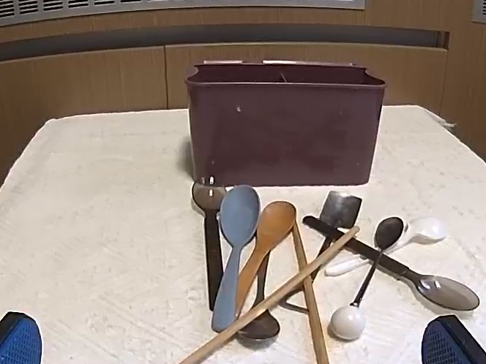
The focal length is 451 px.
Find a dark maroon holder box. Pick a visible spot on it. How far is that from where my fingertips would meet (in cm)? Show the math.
Where the fingertips would meet: at (229, 299), depth ≈ 13.1 cm
Dark maroon holder box: at (285, 120), depth ≈ 40.9 cm
Ahead = object depth − fingertip depth = 40.9 − 13.1 = 27.8 cm
Right of the fingertips ≈ 5.1 cm
Down from the fingertips ≈ -9.2 cm
Distance = √(ahead² + right² + down²) = √(27.8² + 5.1² + (-9.2)²) = 29.7 cm
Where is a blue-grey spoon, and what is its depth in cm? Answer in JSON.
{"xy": [234, 243], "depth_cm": 35.8}
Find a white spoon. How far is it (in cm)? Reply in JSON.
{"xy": [404, 239], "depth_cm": 35.4}
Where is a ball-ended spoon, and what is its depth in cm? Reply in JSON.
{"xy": [349, 320], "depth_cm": 26.3}
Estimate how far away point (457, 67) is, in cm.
65.7
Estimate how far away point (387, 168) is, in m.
0.476
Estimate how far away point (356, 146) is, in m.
0.423
